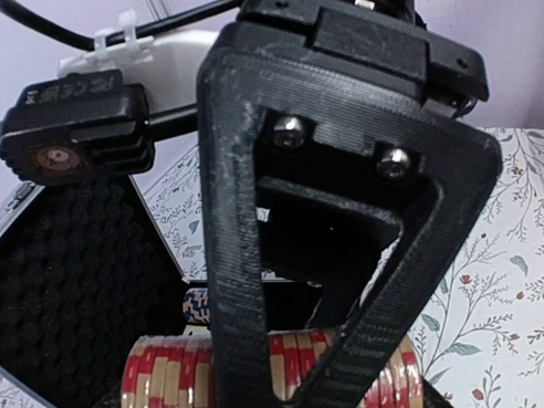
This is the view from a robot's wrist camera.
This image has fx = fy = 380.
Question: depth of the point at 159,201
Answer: 66.8 centimeters

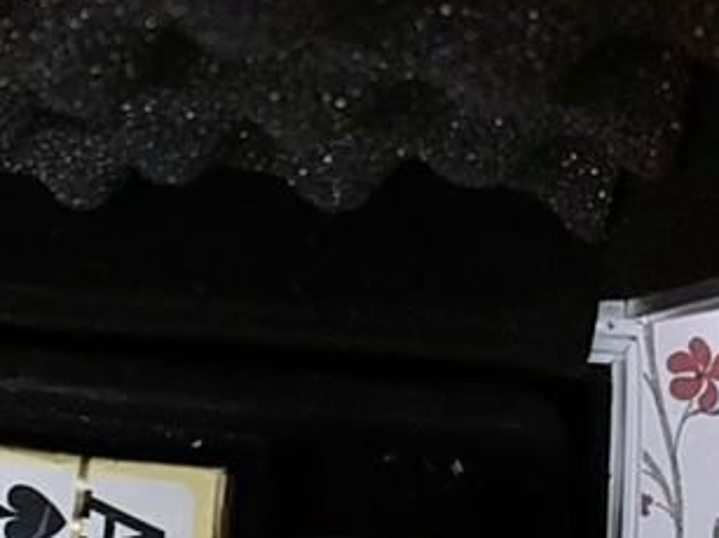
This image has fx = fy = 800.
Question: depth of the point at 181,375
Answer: 9.9 centimeters

